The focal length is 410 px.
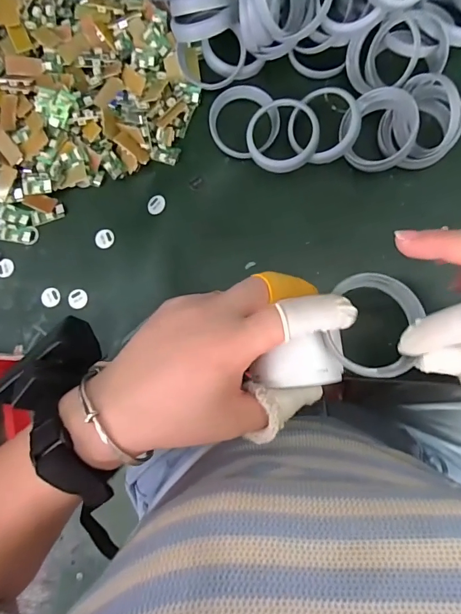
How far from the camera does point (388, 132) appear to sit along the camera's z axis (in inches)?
13.61

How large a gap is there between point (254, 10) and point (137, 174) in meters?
0.158

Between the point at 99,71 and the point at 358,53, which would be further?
the point at 99,71

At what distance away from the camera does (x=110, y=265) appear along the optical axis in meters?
0.363

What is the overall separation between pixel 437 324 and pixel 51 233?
0.327m

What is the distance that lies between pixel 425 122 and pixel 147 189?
0.247 metres

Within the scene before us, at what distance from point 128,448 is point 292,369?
101mm

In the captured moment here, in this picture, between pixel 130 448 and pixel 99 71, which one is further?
pixel 99 71

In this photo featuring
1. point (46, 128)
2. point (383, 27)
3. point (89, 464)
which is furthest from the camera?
point (46, 128)

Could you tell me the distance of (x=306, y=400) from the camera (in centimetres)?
25.3

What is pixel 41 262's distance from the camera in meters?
0.373

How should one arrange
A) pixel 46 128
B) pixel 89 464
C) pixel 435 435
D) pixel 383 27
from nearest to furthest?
pixel 89 464, pixel 383 27, pixel 46 128, pixel 435 435

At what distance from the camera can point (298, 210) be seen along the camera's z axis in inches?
14.29

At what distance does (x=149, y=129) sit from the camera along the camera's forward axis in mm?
356

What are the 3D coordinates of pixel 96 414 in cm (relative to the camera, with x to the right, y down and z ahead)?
(-7.3, 5.8, 22.1)

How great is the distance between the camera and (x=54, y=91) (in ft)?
1.215

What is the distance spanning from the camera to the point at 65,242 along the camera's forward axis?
372mm

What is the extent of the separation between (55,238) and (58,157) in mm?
74

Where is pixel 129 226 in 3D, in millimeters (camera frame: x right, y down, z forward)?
(-90, -72, 365)

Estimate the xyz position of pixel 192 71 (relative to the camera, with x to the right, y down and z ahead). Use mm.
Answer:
(-33, -209, 362)

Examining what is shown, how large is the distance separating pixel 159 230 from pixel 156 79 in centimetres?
14.2

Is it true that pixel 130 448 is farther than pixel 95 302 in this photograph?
No

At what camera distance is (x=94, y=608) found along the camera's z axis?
194mm
